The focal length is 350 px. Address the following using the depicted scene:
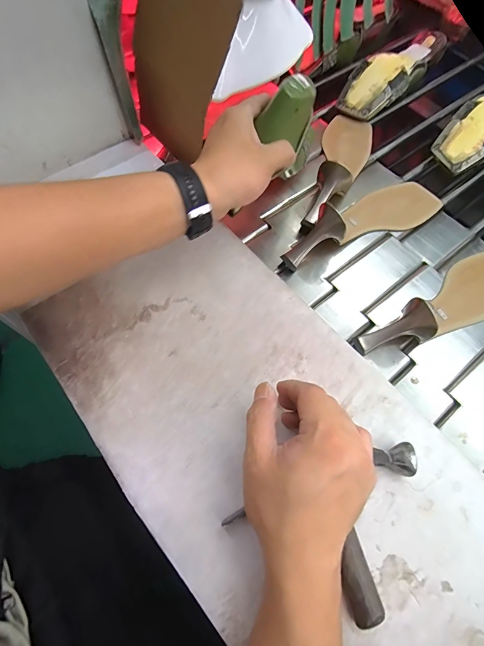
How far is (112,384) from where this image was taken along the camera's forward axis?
0.341 meters

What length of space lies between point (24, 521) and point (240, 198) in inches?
16.57

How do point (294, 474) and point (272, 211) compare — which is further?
point (272, 211)

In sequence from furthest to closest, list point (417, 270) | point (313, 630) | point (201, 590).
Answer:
1. point (417, 270)
2. point (201, 590)
3. point (313, 630)

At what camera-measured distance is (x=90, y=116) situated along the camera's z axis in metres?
0.422

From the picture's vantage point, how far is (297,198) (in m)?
0.527

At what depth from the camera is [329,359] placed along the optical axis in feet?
1.176

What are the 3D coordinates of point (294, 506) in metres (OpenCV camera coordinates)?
(0.033, 0.118, 0.227)

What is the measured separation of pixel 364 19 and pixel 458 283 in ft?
1.622

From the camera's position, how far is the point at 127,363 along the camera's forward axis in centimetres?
35.0

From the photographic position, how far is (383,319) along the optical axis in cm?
44.0

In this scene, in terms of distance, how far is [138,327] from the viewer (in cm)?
36.8

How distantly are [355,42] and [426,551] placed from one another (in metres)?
0.781

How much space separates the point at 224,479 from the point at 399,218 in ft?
1.374

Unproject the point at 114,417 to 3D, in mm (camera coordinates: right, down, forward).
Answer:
(-120, 88, 331)

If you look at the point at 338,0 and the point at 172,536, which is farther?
the point at 338,0

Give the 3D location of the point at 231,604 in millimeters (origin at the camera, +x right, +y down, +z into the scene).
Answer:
(-8, 218, 274)

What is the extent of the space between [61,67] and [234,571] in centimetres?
50.6

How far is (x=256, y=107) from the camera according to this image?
1.152 feet

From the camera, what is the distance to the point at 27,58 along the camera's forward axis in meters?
0.345

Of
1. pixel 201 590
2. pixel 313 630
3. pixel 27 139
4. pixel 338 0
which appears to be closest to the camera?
pixel 313 630

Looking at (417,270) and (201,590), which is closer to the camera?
(201,590)

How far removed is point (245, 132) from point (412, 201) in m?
0.310
